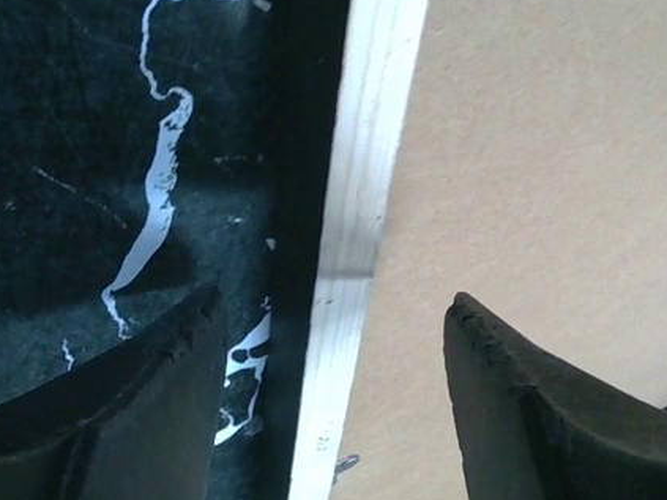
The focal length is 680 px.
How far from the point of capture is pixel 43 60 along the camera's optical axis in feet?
0.351

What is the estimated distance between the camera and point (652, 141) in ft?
0.619

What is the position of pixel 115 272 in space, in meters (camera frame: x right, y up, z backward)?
(-0.045, -0.004, -0.143)

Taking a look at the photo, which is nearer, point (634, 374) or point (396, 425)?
point (396, 425)

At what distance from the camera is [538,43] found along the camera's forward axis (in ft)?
0.469

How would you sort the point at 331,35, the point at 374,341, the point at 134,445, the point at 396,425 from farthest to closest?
the point at 396,425
the point at 374,341
the point at 331,35
the point at 134,445

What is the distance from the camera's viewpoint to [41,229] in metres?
0.127

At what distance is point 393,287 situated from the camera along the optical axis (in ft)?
0.577

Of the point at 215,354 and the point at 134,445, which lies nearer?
the point at 134,445

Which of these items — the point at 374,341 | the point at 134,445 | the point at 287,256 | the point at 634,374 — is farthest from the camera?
the point at 634,374

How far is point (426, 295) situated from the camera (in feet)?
0.609

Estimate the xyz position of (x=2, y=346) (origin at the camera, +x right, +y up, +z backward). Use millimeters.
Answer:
(-68, -20, -142)

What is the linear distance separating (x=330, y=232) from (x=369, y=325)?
0.160ft

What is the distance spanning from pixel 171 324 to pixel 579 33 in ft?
0.347

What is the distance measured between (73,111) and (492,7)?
3.17 inches

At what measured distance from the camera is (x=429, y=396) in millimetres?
226

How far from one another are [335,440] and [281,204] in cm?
8.0

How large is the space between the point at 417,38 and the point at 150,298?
81 millimetres

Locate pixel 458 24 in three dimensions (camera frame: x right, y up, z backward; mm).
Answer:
(24, 44, -129)

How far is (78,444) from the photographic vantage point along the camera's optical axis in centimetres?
6.9

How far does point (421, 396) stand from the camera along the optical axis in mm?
224

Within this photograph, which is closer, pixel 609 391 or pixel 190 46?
pixel 609 391

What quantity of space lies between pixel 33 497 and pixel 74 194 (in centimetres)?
7.9
